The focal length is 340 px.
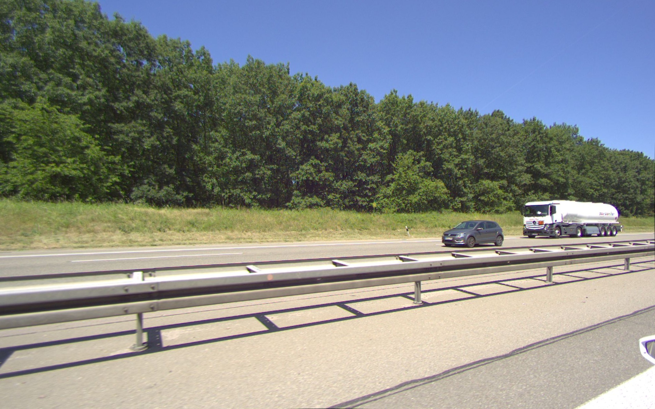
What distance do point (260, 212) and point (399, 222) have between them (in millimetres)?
13521

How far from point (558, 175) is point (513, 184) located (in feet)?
46.8

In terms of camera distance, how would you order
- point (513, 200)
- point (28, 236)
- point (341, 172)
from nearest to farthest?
1. point (28, 236)
2. point (341, 172)
3. point (513, 200)

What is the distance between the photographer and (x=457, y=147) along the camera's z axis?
56.1 m

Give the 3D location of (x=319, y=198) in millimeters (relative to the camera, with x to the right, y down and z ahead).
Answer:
(-1273, -986, 40639)

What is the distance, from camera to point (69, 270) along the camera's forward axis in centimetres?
893

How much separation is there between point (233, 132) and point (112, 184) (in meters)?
14.5

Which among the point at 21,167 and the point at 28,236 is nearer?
the point at 28,236

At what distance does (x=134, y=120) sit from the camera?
30.3 metres

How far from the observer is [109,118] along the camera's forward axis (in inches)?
1378

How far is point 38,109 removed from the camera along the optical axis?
24.9 meters

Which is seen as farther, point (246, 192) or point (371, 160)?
point (371, 160)

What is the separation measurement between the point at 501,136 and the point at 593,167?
32.9m

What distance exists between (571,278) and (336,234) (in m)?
19.7

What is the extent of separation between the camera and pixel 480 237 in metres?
18.8

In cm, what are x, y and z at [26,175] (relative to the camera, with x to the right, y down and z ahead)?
(-2253, -227, 2497)

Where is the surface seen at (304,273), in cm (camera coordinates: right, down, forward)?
(-30, 77, 406)

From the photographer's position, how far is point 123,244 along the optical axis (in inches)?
747

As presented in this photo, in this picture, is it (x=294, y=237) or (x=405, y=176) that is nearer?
(x=294, y=237)

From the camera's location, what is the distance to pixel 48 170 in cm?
2527

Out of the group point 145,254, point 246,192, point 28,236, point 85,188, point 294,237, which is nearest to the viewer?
point 145,254

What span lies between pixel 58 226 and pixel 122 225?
10.4ft

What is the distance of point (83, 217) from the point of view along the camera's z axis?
20714mm
